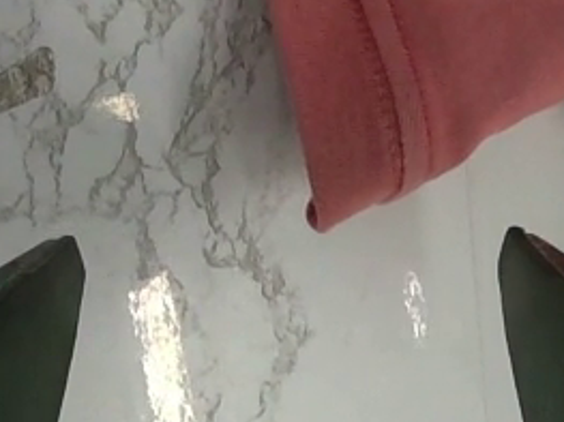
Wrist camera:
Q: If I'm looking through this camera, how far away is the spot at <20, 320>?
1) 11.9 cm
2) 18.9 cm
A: 1
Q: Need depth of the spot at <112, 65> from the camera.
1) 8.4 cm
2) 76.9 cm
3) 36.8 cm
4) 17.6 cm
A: 4
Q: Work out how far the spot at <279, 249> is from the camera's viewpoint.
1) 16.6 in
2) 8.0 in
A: 2
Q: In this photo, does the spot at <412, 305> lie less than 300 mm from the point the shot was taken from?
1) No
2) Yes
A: 2
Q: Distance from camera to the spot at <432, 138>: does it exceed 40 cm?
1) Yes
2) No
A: 2
